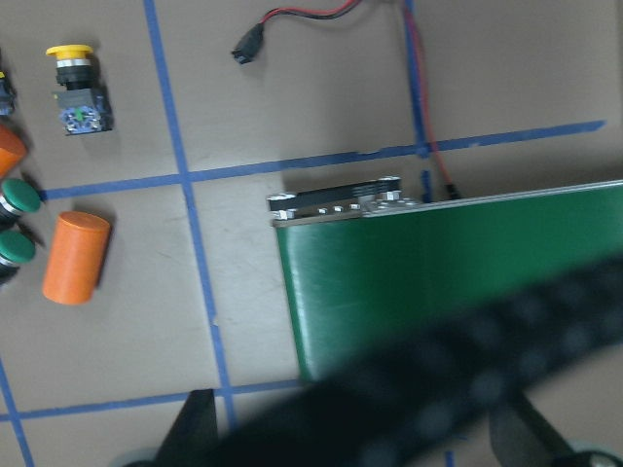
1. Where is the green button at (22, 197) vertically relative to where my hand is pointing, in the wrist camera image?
I'd say 63 mm up.
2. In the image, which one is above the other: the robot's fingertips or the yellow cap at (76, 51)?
In the image, the yellow cap at (76, 51) is above the robot's fingertips.
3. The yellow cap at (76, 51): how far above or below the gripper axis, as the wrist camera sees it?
194 mm up in the wrist view.
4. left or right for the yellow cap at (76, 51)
Left for the yellow cap at (76, 51).
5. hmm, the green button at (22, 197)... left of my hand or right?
It's left for the green button at (22, 197).
